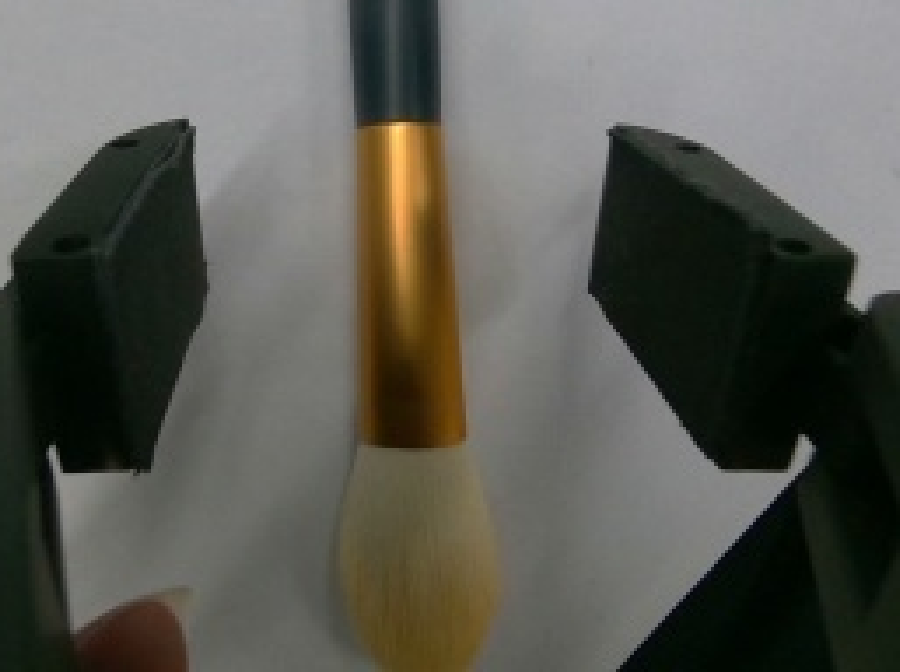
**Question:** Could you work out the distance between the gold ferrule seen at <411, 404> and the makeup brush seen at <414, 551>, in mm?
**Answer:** Roughly 22 mm in a straight line.

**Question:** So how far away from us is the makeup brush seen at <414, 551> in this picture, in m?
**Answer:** 0.113 m or so.

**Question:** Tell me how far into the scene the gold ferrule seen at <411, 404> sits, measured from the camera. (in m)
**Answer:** Around 0.114 m.

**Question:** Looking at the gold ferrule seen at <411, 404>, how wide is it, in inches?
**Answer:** The gold ferrule seen at <411, 404>: about 0.6 in.

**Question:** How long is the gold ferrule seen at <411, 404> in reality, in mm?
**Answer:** Somewhere around 48 mm.

